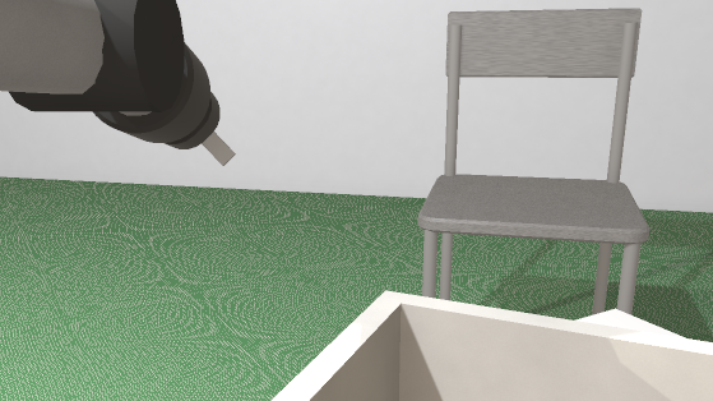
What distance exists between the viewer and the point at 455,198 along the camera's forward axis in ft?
5.299

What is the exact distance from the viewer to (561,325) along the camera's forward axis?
331 mm

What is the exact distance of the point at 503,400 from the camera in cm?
34.5

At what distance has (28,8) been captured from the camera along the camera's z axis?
26.9 cm

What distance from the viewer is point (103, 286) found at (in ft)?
7.657

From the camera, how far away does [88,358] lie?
6.042 feet

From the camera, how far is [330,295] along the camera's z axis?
2.270 metres

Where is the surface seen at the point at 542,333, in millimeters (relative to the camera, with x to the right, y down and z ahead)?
(84, 60, 330)

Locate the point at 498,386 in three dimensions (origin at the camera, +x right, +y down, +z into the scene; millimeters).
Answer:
(67, 88, 344)

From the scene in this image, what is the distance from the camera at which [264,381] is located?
1.736 m

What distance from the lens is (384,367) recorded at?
34.1cm
